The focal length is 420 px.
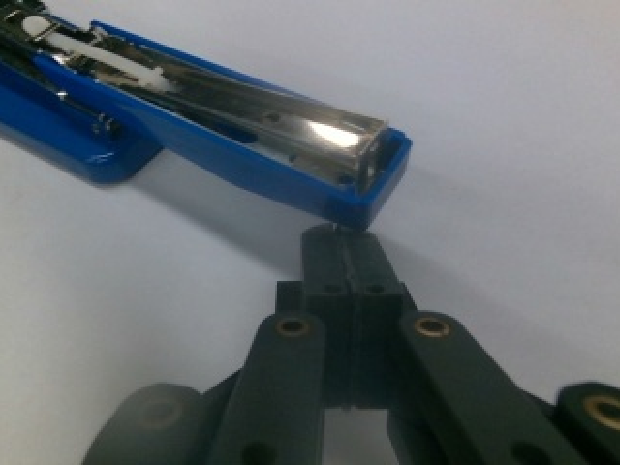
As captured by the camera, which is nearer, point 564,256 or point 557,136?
point 564,256

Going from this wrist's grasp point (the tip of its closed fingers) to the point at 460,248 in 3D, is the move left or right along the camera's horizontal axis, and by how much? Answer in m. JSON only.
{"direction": "right", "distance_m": 0.039}

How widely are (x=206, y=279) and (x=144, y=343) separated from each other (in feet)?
0.08

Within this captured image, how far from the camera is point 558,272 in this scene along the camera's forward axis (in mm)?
123

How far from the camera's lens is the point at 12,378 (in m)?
0.10

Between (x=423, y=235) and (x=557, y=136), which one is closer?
(x=423, y=235)

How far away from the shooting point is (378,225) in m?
0.13

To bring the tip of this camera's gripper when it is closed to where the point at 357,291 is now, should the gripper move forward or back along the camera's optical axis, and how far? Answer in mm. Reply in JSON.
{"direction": "back", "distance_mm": 35}

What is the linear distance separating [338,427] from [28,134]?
13.6cm

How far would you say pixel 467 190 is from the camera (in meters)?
0.14

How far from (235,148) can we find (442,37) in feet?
0.42

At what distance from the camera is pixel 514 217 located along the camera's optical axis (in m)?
0.13

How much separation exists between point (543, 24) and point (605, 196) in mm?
97

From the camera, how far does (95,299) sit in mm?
117

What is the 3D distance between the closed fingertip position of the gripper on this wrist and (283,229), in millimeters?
24

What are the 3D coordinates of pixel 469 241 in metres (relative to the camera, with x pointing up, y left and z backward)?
(-0.003, -0.048, -0.128)

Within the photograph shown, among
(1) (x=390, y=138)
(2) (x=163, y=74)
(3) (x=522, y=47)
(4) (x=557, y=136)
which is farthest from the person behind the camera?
(3) (x=522, y=47)

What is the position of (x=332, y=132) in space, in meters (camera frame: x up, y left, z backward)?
(0.023, -0.005, -0.097)

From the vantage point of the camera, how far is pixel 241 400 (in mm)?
54

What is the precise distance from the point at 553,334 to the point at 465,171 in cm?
5.8

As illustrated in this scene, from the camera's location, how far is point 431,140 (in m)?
0.15

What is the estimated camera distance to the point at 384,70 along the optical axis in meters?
0.17

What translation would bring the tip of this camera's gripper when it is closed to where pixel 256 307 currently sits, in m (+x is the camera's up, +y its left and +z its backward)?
(-0.012, 0.020, -0.003)

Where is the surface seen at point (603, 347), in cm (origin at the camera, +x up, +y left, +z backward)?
(-3.0, -7.6, -11.1)

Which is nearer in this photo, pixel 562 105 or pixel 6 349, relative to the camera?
pixel 6 349

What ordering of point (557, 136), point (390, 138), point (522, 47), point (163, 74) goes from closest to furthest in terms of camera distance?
1. point (390, 138)
2. point (163, 74)
3. point (557, 136)
4. point (522, 47)

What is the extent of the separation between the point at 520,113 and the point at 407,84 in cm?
4.3
